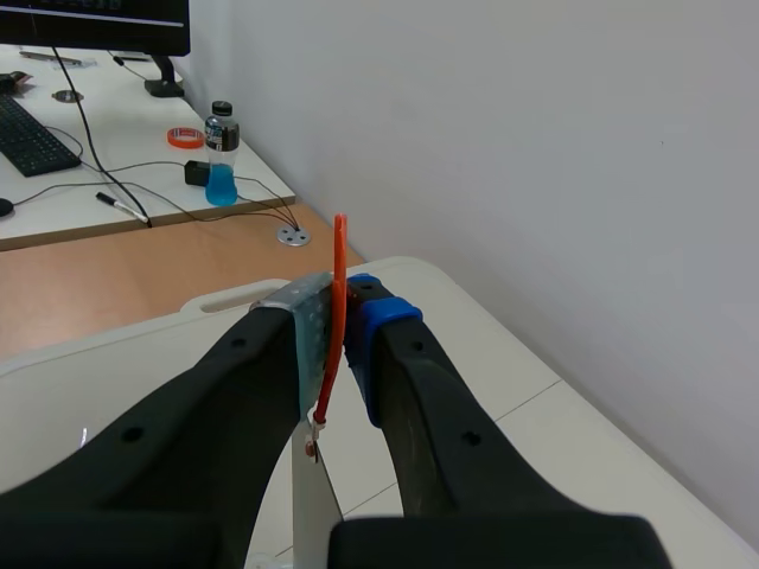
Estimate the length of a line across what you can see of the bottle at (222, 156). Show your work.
Real span ≈ 22.2 cm
Edge pixels: (222, 101), (222, 205)
Span in the image = 205 - 101 = 104 px
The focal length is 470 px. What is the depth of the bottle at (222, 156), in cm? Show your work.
Depth = focal length * real span / span in the image = 470 * 22.2 / 104 = 100.3 cm
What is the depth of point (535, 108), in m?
0.617
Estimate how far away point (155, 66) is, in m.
1.573
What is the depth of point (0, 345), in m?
0.652
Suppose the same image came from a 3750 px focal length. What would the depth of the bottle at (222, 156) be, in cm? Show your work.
Depth = focal length * real span / span in the image = 3750 * 22.2 / 104 = 800.5 cm
